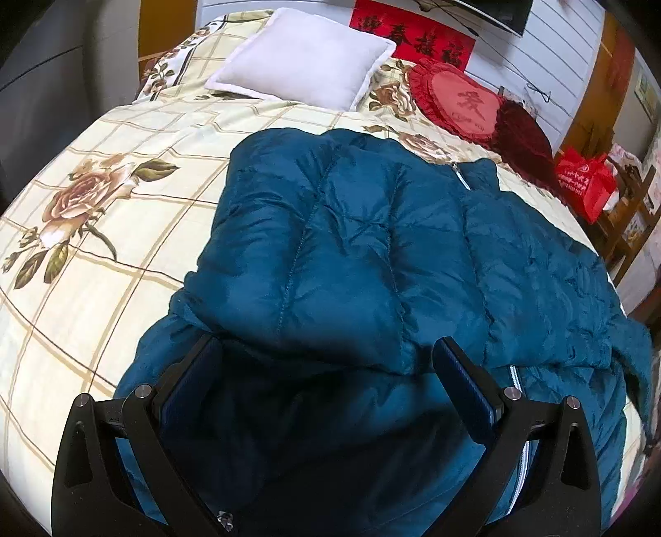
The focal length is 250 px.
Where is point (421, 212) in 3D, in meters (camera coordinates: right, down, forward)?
(0.072, -0.045, 0.182)

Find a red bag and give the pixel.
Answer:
(586,186)

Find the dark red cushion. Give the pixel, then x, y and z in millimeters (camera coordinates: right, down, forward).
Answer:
[525, 132], at (851, -594, 718)

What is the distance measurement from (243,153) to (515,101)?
1196 millimetres

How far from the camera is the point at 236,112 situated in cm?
38.7

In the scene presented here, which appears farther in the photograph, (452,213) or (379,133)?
(379,133)

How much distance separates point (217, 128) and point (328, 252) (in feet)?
1.15

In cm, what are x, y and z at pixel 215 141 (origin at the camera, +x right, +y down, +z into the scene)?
(-17.0, -19.8, 32.5)

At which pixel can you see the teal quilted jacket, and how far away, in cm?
[372,256], 15.1 cm

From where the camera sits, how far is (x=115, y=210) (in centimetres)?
20.8

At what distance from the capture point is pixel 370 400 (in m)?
0.12

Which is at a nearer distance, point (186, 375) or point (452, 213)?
point (186, 375)

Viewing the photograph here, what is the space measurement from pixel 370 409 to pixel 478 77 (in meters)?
1.19

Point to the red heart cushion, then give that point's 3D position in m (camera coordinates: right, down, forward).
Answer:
(462, 103), at (0.496, -0.613, 0.686)

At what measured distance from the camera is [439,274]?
5.74 inches

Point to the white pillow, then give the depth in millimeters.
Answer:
(301,54), 466 millimeters

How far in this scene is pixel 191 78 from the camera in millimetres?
520

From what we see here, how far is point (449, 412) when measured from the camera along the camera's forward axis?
11.2cm

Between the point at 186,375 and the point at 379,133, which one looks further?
the point at 379,133

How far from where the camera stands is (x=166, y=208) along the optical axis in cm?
22.2

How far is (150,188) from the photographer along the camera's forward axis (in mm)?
238

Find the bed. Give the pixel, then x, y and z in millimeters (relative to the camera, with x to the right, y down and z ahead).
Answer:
(123, 231), at (-205, -40, 194)

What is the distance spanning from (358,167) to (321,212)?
0.211 feet
